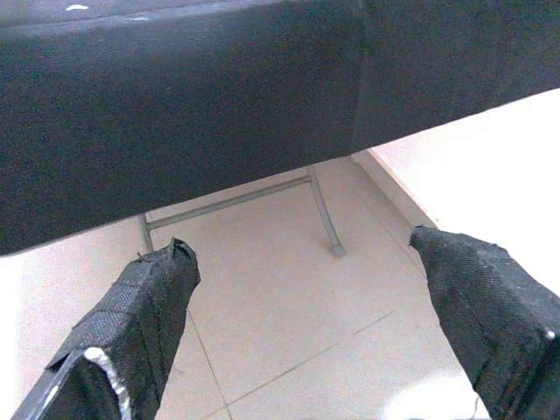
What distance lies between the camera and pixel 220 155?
0.260 meters

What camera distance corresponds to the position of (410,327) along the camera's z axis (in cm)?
81.8

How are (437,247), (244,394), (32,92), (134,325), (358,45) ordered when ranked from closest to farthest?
(134,325) < (437,247) < (32,92) < (358,45) < (244,394)

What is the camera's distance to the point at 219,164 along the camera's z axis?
0.266m

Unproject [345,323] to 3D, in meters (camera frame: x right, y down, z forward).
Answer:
(0.140, 0.260, 0.813)

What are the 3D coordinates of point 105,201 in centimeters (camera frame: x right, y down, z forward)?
(-12.3, -0.6, 24.3)

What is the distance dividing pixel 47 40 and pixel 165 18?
5.8 cm

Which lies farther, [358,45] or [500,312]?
[358,45]

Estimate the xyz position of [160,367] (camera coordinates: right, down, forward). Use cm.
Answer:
(-2.7, 3.5, 7.8)

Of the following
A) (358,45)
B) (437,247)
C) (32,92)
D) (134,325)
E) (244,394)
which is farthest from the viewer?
(244,394)

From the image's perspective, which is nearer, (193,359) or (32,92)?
(32,92)

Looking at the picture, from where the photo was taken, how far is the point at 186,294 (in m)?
0.094

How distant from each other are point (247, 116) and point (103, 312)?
0.652 feet

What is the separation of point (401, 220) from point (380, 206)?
0.066 metres

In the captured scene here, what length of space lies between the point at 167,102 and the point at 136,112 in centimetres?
1.9

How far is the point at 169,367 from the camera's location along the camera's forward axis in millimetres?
83

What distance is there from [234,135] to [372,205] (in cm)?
76.8

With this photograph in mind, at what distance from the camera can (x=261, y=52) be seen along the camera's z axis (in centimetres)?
22.0

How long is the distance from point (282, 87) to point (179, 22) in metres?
0.077

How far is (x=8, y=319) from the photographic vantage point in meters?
0.760

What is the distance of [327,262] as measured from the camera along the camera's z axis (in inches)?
34.59

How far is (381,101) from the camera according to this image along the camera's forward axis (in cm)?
29.6
